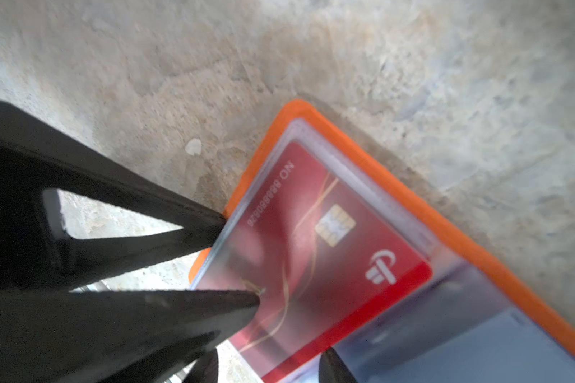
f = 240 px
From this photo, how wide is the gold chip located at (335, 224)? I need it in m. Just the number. 0.01
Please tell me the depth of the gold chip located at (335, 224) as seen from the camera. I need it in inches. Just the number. 3
